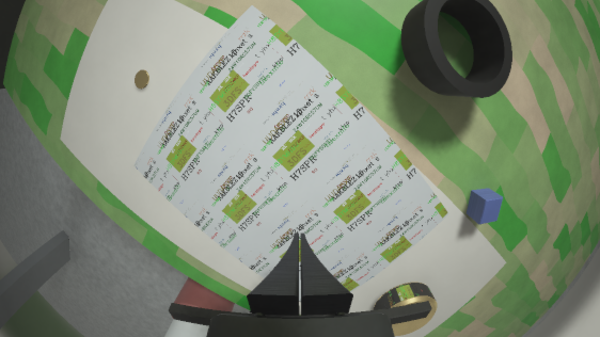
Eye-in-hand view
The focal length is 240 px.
### Out of the block @ 484,206 and point 383,257, which is closer in?
block @ 484,206

### For the log: distance between the coin @ 141,79 and the block @ 484,206 (inches)?
15.1

### depth of point 261,211
In inches, please.
9.2

### Depth comparison between the coin @ 141,79 and the can @ 408,297: which is farther?
can

### From where this photo was taken, how far away is point 362,22 (inches)?
7.0

